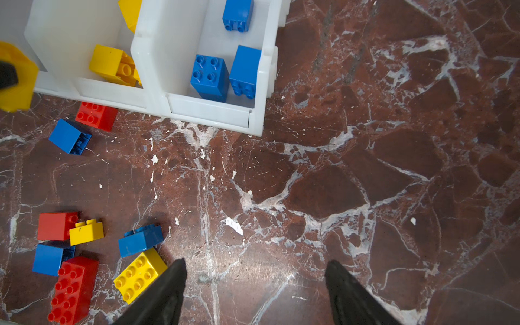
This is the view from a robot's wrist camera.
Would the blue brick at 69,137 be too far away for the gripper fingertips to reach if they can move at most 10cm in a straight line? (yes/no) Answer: Yes
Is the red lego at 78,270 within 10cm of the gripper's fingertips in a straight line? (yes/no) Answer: No
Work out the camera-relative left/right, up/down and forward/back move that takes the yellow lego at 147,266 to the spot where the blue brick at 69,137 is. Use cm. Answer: left 12.2 / up 14.4 / forward 3.2
